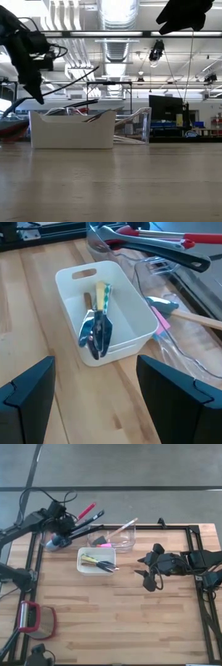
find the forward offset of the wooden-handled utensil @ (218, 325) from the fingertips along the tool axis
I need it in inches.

approximately 9 inches

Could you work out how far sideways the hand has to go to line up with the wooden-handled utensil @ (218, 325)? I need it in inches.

right by 9 inches

